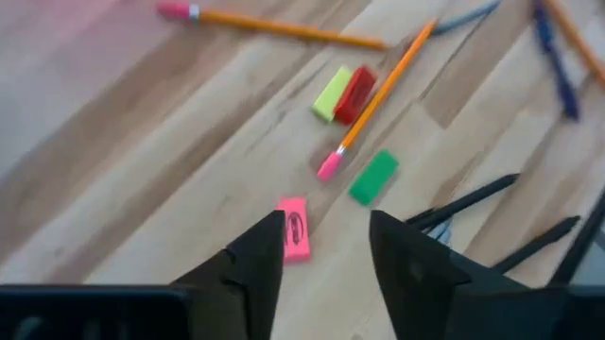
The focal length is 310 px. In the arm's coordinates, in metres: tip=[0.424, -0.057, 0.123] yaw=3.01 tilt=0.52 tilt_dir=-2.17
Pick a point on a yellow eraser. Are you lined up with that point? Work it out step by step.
Yellow eraser: at (332, 93)
Going straight down, the gripper lands at: (274, 216)
Error right in the image ≈ 0.048 m
Error up in the image ≈ 0.103 m
Image right, in the arm's axes = (cos(yaw), sin(yaw)) = (cos(3.01), sin(3.01)) = (-0.991, 0.131)
Image up, in the arm's axes = (-sin(yaw), cos(yaw)) = (-0.131, -0.991)
Move = error right × image right + error up × image up = 0.048 × (-0.991, 0.131) + 0.103 × (-0.131, -0.991) = (-0.061, -0.096) m
Goal = tip + move = (0.424, -0.057) + (-0.061, -0.096) = (0.363, -0.153) m
Distance to move = √((-0.061)² + (-0.096)²) = 0.114 m
Lined up (within 0.02 m)? 0.114 ≥ 0.02, so no
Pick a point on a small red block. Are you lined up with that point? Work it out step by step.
Small red block: at (356, 93)
Going straight down, the gripper lands at: (274, 216)
Error right in the image ≈ 0.066 m
Error up in the image ≈ 0.102 m
Image right, in the arm's axes = (cos(yaw), sin(yaw)) = (cos(3.01), sin(3.01)) = (-0.991, 0.131)
Image up, in the arm's axes = (-sin(yaw), cos(yaw)) = (-0.131, -0.991)
Move = error right × image right + error up × image up = 0.066 × (-0.991, 0.131) + 0.102 × (-0.131, -0.991) = (-0.079, -0.092) m
Goal = tip + move = (0.424, -0.057) + (-0.079, -0.092) = (0.345, -0.149) m
Distance to move = √((-0.079)² + (-0.092)²) = 0.121 m
Lined up (within 0.02 m)? 0.121 ≥ 0.02, so no
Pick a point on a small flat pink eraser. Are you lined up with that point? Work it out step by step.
Small flat pink eraser: at (294, 228)
Going straight down, the gripper lands at: (274, 216)
Error right in the image ≈ 0.015 m
Error up in the image ≈ -0.009 m
Image right, in the arm's axes = (cos(yaw), sin(yaw)) = (cos(3.01), sin(3.01)) = (-0.991, 0.131)
Image up, in the arm's axes = (-sin(yaw), cos(yaw)) = (-0.131, -0.991)
Move = error right × image right + error up × image up = 0.015 × (-0.991, 0.131) + (-0.009) × (-0.131, -0.991) = (-0.014, 0.011) m
Goal = tip + move = (0.424, -0.057) + (-0.014, 0.011) = (0.410, -0.046) m
Distance to move = √((-0.014)² + 0.011²) = 0.018 m
Lined up (within 0.02 m)? 0.018 < 0.02, so yes
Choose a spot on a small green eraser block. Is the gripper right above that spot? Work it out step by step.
Small green eraser block: at (372, 177)
Going straight down, the gripper lands at: (274, 216)
Error right in the image ≈ 0.083 m
Error up in the image ≈ 0.032 m
Image right, in the arm's axes = (cos(yaw), sin(yaw)) = (cos(3.01), sin(3.01)) = (-0.991, 0.131)
Image up, in the arm's axes = (-sin(yaw), cos(yaw)) = (-0.131, -0.991)
Move = error right × image right + error up × image up = 0.083 × (-0.991, 0.131) + 0.032 × (-0.131, -0.991) = (-0.086, -0.021) m
Goal = tip + move = (0.424, -0.057) + (-0.086, -0.021) = (0.338, -0.078) m
Distance to move = √((-0.086)² + (-0.021)²) = 0.089 m
Lined up (within 0.02 m)? 0.089 ≥ 0.02, so no
